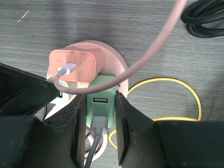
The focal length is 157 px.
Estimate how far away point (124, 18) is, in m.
0.184
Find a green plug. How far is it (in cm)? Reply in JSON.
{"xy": [101, 97], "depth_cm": 13.4}
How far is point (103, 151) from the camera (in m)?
0.248
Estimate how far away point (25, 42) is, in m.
0.217
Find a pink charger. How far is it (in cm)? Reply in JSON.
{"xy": [85, 68], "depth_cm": 13.4}
